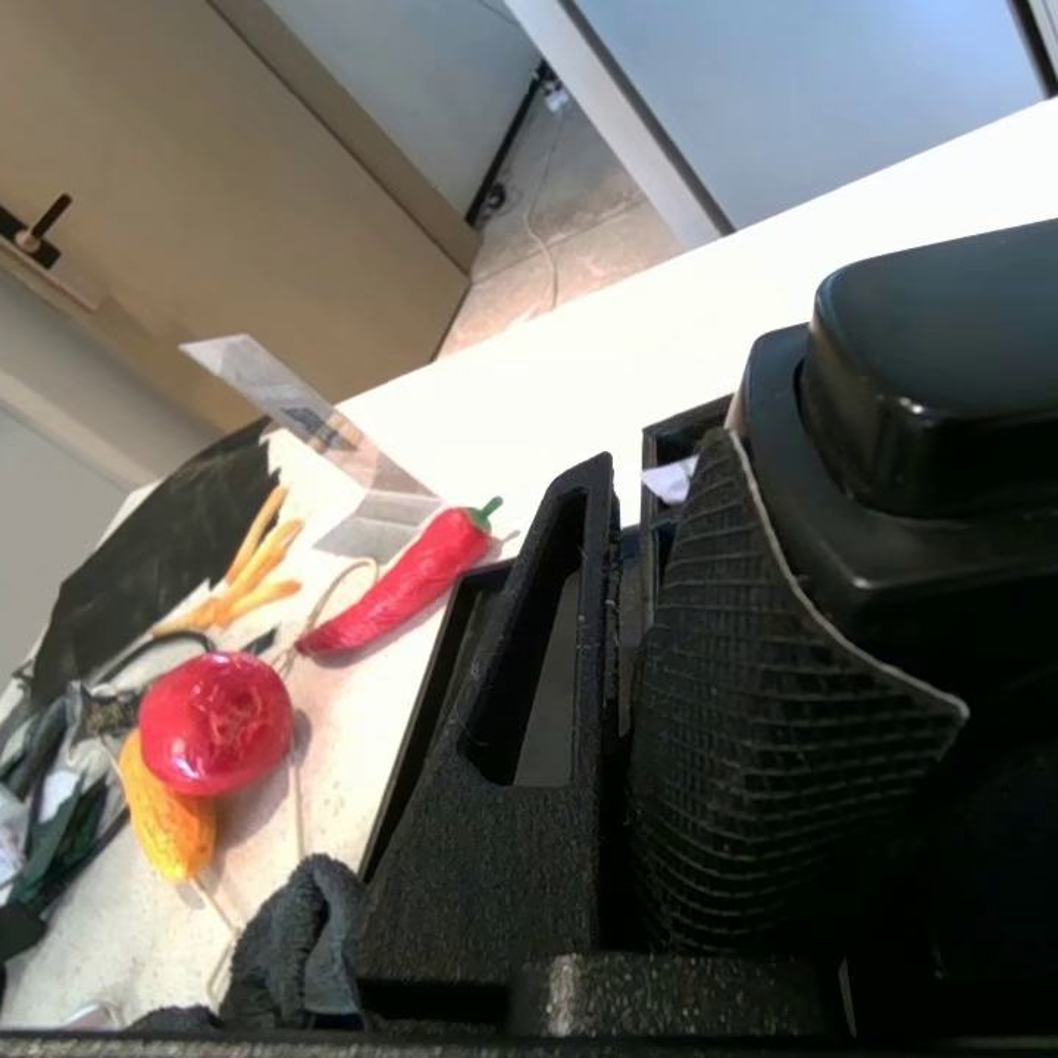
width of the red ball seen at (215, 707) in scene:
0.078 meters.
